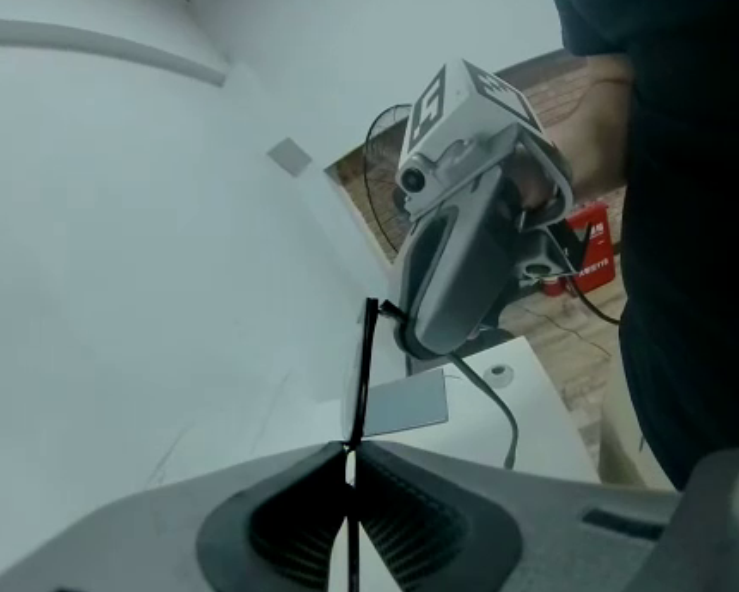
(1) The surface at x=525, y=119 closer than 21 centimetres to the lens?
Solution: Yes
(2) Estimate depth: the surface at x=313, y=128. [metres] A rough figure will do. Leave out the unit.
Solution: 1.31
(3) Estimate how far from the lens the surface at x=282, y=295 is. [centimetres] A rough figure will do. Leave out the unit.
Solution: 86
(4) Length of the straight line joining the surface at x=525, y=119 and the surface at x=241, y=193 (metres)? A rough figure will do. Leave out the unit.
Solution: 0.99
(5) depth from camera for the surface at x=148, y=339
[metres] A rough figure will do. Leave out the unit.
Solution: 0.39
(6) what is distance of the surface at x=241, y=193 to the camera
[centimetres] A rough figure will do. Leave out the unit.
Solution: 88
